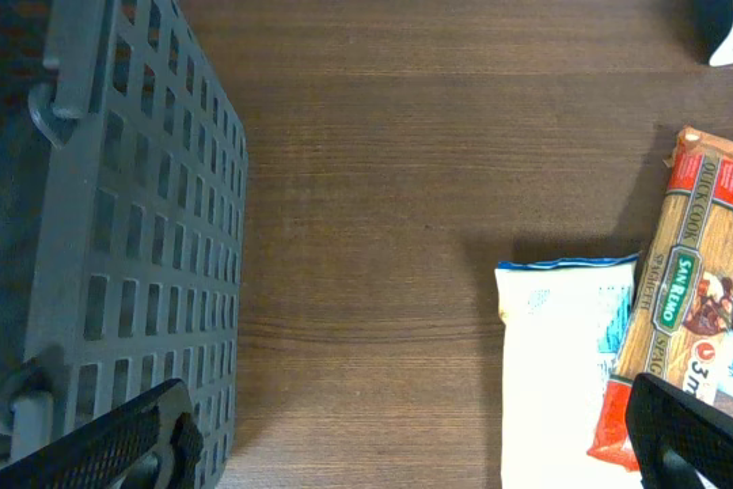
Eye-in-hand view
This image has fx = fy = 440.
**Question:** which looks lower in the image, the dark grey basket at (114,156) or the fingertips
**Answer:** the fingertips

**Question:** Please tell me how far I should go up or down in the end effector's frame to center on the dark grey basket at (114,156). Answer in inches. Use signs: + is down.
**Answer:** -0.8

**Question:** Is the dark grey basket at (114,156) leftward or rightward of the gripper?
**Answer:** left

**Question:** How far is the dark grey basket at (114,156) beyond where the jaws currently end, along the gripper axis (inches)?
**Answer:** 5.0

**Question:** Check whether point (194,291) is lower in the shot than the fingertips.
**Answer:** no

